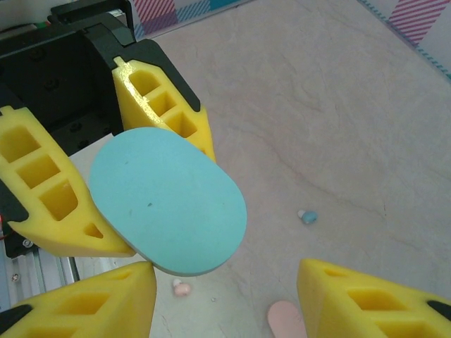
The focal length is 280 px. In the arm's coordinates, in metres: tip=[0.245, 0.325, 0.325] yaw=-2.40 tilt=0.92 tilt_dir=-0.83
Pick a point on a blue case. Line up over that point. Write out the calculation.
Blue case: at (169, 201)
Spot straight below the gripper: (226, 274)
Offset right in the picture ≈ -0.019 m
Offset up in the picture ≈ 0.021 m
Picture right, in the arm's axes = (cos(yaw), sin(yaw)) = (cos(-2.40), sin(-2.40)) = (-0.737, -0.675)
Picture up, in the arm's axes = (-sin(yaw), cos(yaw)) = (0.675, -0.737)
Move = offset right × picture right + offset up × picture up = -0.019 × (-0.737, -0.675) + 0.021 × (0.675, -0.737) = (0.028, -0.003) m
Target = tip + move = (0.245, 0.325) + (0.028, -0.003) = (0.273, 0.322) m
Length of the move = √(0.028² + (-0.003)²) = 0.028 m
Already lined up (within 0.02 m)? 0.028 ≥ 0.02, so no
